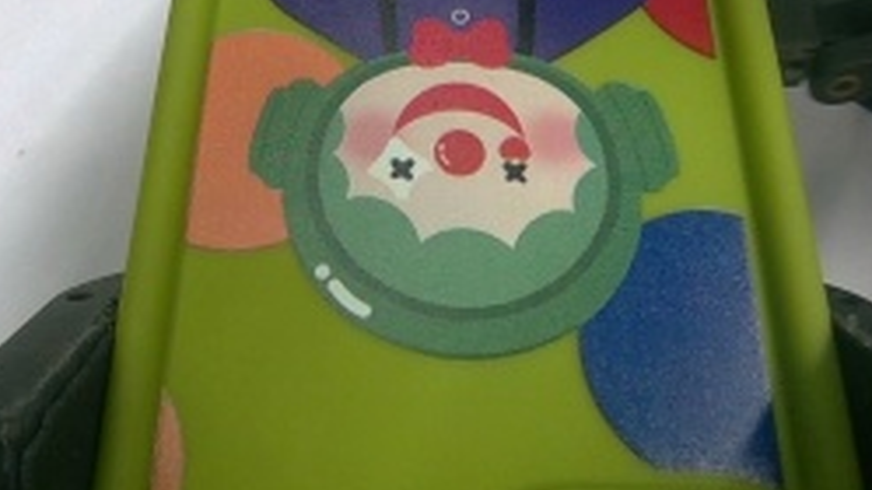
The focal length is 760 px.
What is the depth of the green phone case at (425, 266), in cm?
7.5
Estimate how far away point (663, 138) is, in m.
0.08
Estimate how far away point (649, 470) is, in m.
0.07
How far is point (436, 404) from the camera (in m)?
0.07
